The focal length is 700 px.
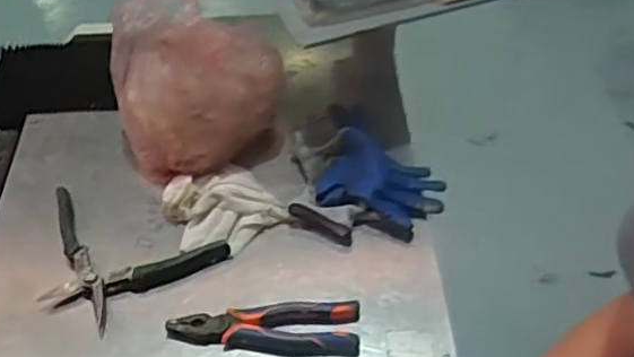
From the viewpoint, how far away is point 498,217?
1921 mm

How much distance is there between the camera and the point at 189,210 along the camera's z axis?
815mm

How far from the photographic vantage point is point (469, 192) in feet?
6.314

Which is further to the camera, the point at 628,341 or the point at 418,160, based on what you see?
the point at 418,160

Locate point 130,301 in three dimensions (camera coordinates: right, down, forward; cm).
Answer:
(-19.8, 13.0, 75.0)

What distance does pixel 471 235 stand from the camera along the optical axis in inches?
74.84

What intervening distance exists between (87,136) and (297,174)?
27.4cm

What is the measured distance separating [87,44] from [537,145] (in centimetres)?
131.9

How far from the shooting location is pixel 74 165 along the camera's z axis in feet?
2.850

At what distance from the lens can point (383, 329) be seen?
72.4 centimetres

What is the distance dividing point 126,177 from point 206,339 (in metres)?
0.255

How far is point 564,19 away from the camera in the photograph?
1.929m

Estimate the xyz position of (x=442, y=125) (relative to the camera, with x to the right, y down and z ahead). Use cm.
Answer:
(34.2, -14.3, 191.6)

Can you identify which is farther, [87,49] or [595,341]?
[87,49]

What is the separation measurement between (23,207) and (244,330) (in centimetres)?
32.7

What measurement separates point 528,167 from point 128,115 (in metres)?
1.356

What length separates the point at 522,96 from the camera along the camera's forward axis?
193.1 cm

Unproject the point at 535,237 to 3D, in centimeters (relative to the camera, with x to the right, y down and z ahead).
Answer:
(58.6, 15.9, 188.8)

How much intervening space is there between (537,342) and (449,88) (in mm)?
711

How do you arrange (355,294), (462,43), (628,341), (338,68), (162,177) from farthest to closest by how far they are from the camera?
(462,43), (338,68), (162,177), (355,294), (628,341)

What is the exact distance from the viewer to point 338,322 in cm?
72.5

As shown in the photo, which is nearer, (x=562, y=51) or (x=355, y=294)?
(x=355, y=294)

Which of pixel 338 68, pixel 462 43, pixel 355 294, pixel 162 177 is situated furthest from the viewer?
pixel 462 43
